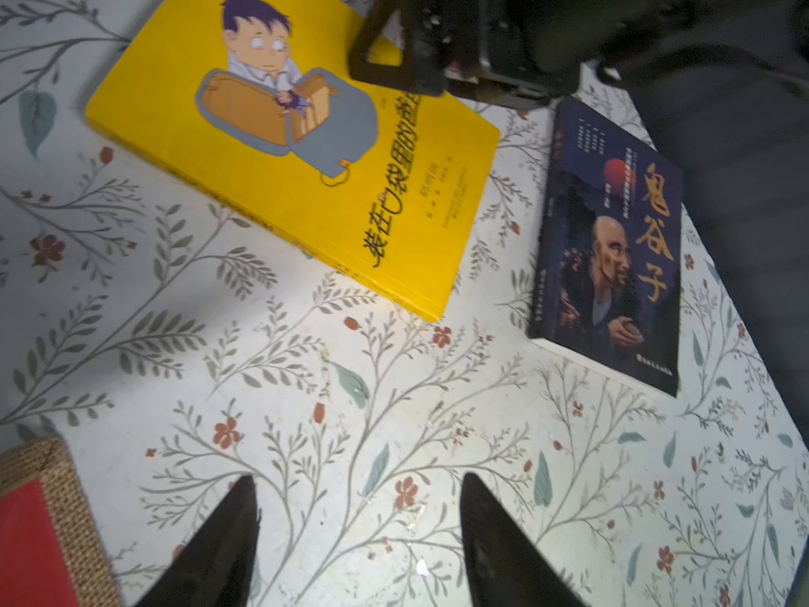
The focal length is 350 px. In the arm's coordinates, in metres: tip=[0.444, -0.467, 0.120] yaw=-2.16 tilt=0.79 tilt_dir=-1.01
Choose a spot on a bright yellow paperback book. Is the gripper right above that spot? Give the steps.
Bright yellow paperback book: at (350, 164)
Spot straight below the gripper: (283, 439)
Offset right in the picture ≈ 0.030 m
Offset up in the picture ≈ 0.146 m
Picture right, in the arm's axes = (cos(yaw), sin(yaw)) = (cos(-2.16), sin(-2.16)) = (-0.556, -0.831)
Picture up, in the arm's axes = (-sin(yaw), cos(yaw)) = (0.831, -0.556)
Move = offset right × picture right + offset up × picture up = 0.030 × (-0.556, -0.831) + 0.146 × (0.831, -0.556) = (0.105, -0.106) m
Goal = tip + move = (0.444, -0.467) + (0.105, -0.106) = (0.549, -0.573) m
Length of the move = √(0.105² + (-0.106)²) = 0.149 m
Lined up (within 0.02 m)? 0.149 ≥ 0.02, so no
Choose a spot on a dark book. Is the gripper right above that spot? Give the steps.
Dark book: at (605, 306)
Spot straight below the gripper: (283, 439)
Offset right in the picture ≈ 0.241 m
Offset up in the picture ≈ 0.080 m
Picture right, in the arm's axes = (cos(yaw), sin(yaw)) = (cos(-2.16), sin(-2.16)) = (-0.556, -0.831)
Picture up, in the arm's axes = (-sin(yaw), cos(yaw)) = (0.831, -0.556)
Move = offset right × picture right + offset up × picture up = 0.241 × (-0.556, -0.831) + 0.080 × (0.831, -0.556) = (-0.068, -0.245) m
Goal = tip + move = (0.444, -0.467) + (-0.068, -0.245) = (0.376, -0.712) m
Length of the move = √((-0.068)² + (-0.245)²) = 0.254 m
Lined up (within 0.02 m)? 0.254 ≥ 0.02, so no
